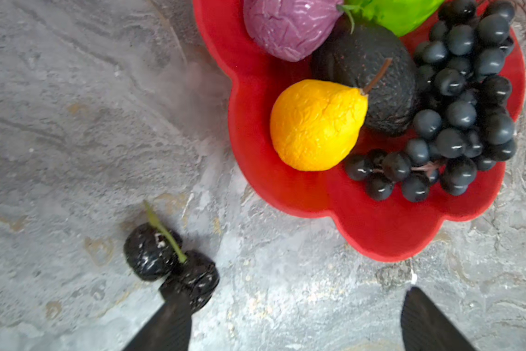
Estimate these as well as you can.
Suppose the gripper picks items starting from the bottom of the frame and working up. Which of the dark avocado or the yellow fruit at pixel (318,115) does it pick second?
the dark avocado

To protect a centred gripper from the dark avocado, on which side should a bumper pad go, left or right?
right

